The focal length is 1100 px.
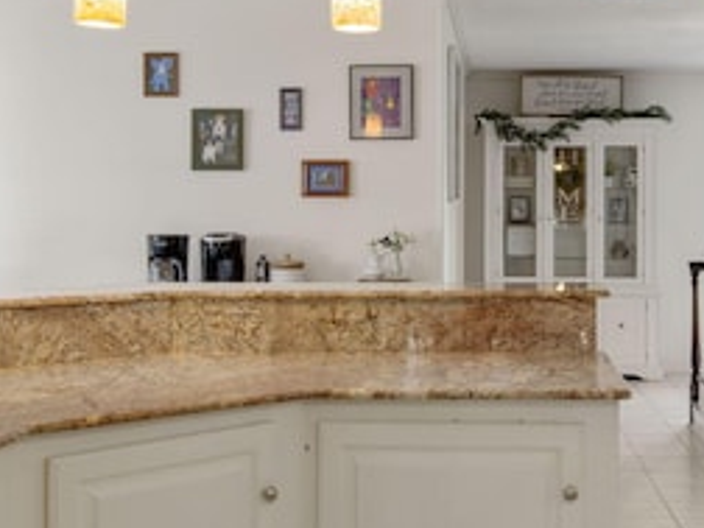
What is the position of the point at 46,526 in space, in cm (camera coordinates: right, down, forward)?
(-55, 48, 214)

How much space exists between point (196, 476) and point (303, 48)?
3.98 m

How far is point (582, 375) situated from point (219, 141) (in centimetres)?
377

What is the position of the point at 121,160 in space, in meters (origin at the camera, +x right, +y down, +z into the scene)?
(-1.22, -0.56, 6.07)

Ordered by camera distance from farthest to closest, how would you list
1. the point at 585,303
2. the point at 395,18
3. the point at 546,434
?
the point at 395,18, the point at 585,303, the point at 546,434

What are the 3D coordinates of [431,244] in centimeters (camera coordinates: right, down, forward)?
(43, -11, 588)

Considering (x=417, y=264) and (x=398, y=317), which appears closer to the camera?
(x=398, y=317)

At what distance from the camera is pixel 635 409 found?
7.36 m

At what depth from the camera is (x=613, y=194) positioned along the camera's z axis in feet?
28.7

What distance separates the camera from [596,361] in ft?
9.08

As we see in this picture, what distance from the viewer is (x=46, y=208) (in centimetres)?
613

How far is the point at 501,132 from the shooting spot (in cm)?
879

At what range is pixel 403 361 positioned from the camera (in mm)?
2789

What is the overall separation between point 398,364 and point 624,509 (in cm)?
261

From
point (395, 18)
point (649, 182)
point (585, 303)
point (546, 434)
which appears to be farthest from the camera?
point (649, 182)

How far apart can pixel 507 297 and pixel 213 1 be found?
3573 millimetres

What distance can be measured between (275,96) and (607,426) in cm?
393

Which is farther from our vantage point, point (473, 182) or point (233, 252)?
point (473, 182)

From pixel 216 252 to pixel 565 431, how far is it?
12.1 ft

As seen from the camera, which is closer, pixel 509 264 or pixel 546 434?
pixel 546 434

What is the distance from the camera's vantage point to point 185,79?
19.7 ft

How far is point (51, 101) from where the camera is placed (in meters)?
6.09

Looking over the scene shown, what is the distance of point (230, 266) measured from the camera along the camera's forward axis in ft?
19.2
